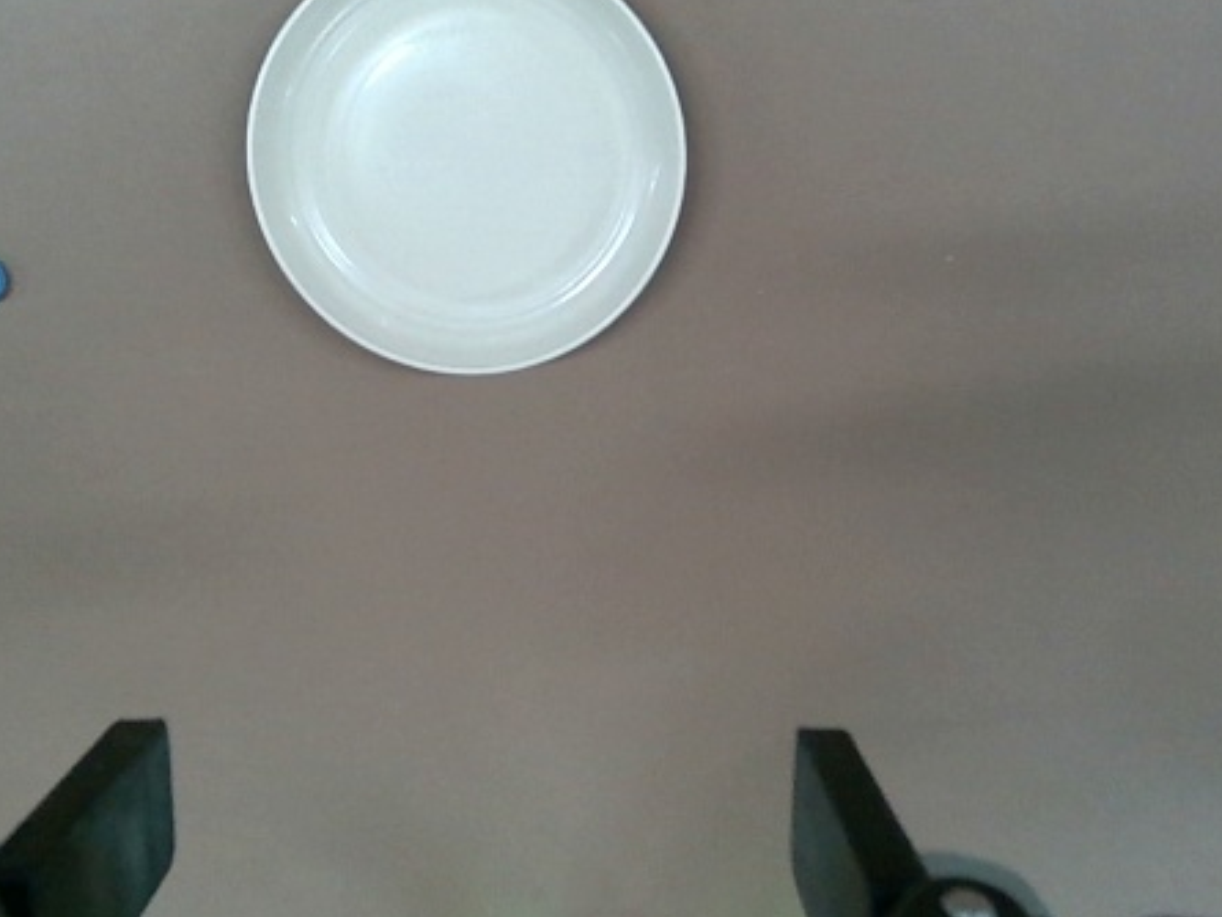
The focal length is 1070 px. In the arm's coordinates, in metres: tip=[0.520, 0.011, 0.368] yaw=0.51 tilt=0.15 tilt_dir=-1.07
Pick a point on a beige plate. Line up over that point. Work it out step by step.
Beige plate: pixel (470, 155)
Going straight down, the gripper lands at: (532, 291)
Error right in the picture ≈ -0.028 m
Error up in the picture ≈ 0.066 m
Picture right, in the arm's axes = (cos(yaw), sin(yaw)) = (cos(0.51), sin(0.51)) = (0.873, 0.488)
Picture up, in the arm's axes = (-sin(yaw), cos(yaw)) = (-0.488, 0.873)
Move = error right * picture right + error up * picture up = -0.028 * (0.873, 0.488) + 0.066 * (-0.488, 0.873) = (-0.057, 0.044) m
Target = tip + move = (0.520, 0.011) + (-0.057, 0.044) = (0.463, 0.055) m
Length of the move = sqrt((-0.057)^2 + 0.044^2) = 0.072 m
Lined up to begin with (within 0.02 m)? 0.072 >= 0.02, so no
